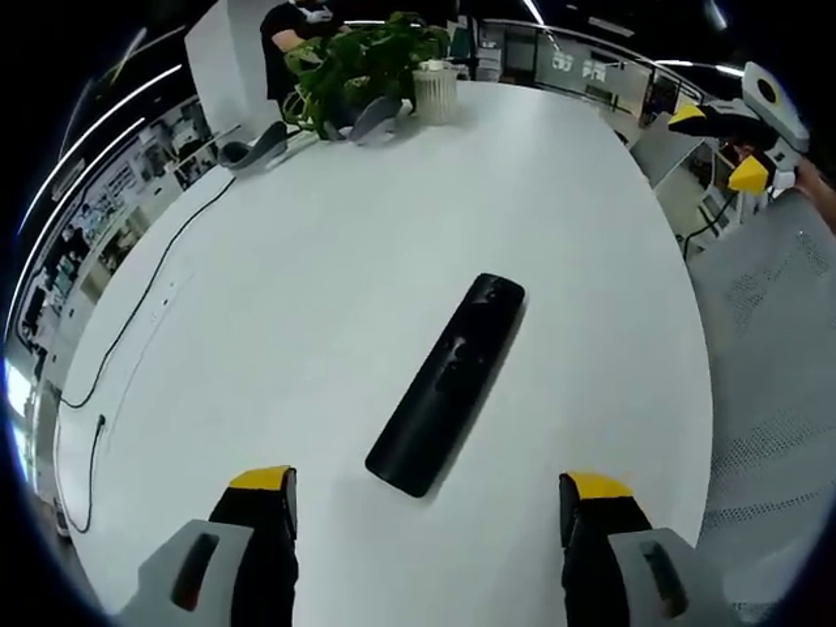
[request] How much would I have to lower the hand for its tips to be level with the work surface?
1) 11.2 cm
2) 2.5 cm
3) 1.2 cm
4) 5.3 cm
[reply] 2)
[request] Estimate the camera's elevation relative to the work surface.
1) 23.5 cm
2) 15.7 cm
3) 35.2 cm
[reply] 2)
